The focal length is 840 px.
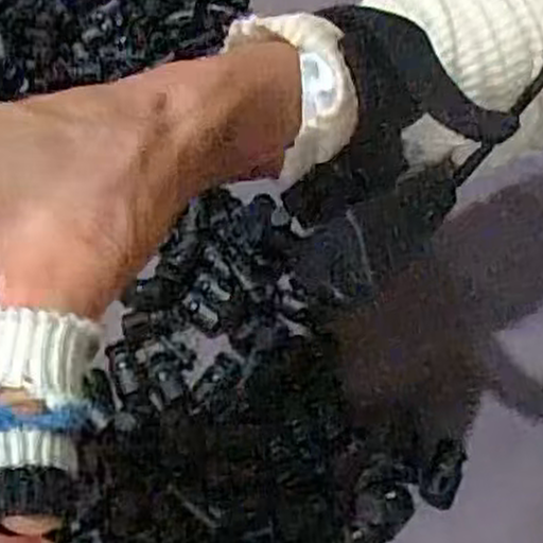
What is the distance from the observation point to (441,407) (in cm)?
39.8

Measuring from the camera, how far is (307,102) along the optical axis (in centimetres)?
25.0

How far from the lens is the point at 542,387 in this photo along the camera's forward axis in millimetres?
410

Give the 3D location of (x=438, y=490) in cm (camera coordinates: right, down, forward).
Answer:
(7.0, 9.1, 38.0)

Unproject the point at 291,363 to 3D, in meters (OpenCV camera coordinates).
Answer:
(0.008, 0.041, 0.398)

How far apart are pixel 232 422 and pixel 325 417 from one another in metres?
0.04

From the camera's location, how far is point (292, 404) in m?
0.39

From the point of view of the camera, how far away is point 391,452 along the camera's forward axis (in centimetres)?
38.1

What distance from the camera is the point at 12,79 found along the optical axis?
456 mm

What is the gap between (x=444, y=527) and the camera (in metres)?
0.38

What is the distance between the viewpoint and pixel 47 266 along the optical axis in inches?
6.88

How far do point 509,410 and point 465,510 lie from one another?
0.168 ft

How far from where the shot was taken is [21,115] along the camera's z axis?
19.0 cm

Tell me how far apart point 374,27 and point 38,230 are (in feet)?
0.47

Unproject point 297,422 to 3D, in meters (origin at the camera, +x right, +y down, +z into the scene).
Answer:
(0.010, 0.064, 0.378)
